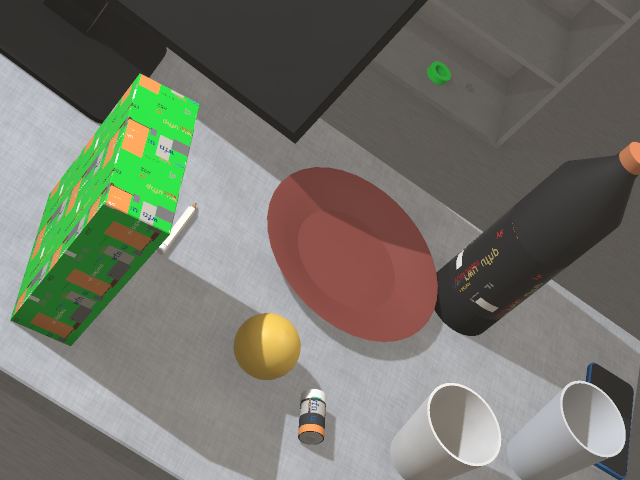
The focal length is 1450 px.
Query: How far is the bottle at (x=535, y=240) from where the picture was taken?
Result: 1.54 metres.
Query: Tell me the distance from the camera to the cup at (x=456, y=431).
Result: 1.52 metres.
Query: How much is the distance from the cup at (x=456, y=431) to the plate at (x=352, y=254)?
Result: 0.24 metres.
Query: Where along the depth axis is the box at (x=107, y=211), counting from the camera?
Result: 1.20 metres.
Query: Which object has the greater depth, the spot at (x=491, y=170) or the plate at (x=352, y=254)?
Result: The spot at (x=491, y=170).
